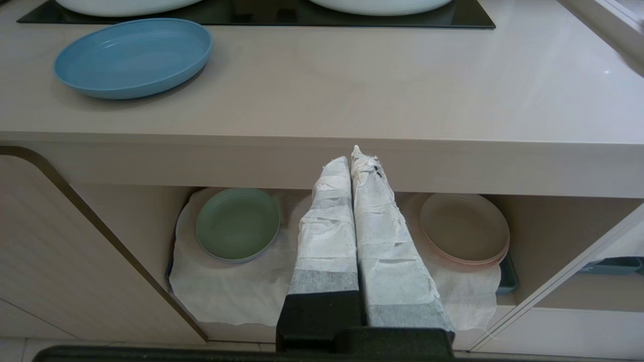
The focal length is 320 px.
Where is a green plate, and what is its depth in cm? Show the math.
Position in the image: (238, 224)
Edge pixels: (196, 222), (279, 226)
Apparent size = √((279 - 196)² + (226 - 222)²) = 83 px
True size ≈ 19.3 cm
Depth = focal length · true size / apparent size = 320 · 19.3 / 83 = 74.4 cm
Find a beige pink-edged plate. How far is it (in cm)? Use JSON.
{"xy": [464, 228], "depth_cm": 72.3}
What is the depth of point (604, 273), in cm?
75.9
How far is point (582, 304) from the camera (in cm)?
72.1
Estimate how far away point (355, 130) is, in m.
0.34
